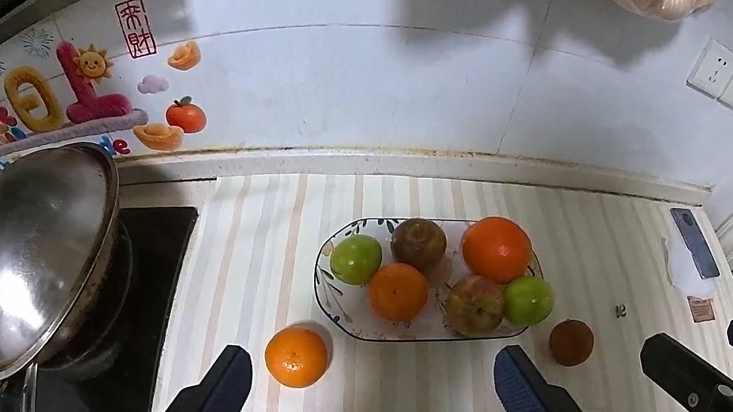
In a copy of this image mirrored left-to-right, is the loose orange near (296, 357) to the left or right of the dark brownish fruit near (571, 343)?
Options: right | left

right

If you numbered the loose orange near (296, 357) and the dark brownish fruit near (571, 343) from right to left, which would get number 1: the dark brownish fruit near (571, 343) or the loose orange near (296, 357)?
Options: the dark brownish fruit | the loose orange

the dark brownish fruit

